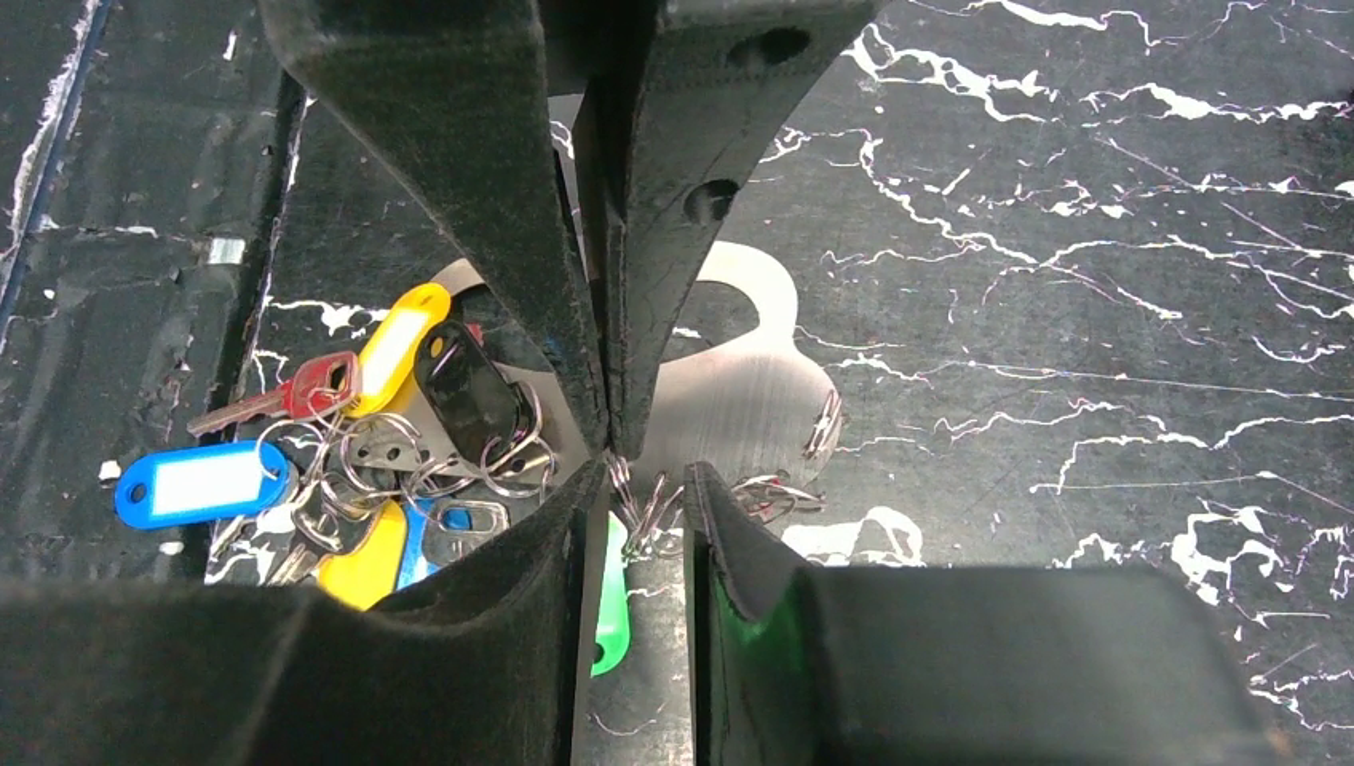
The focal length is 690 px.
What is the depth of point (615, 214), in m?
0.096
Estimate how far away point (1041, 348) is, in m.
0.251
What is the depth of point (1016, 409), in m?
0.243
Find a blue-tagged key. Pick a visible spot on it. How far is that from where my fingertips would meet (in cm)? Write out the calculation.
Where the fingertips would meet: pixel (641, 472), depth ≈ 14.9 cm
Blue-tagged key: pixel (213, 482), depth ≈ 19.7 cm
Forward = object depth - fingertip depth = 19.7 - 14.9 = 4.8 cm
Right of the fingertips ≈ -12.6 cm
Down from the fingertips ≈ 0.9 cm
Distance = √(forward² + right² + down²) = √(4.8² + (-12.6)² + 0.9²) = 13.5 cm
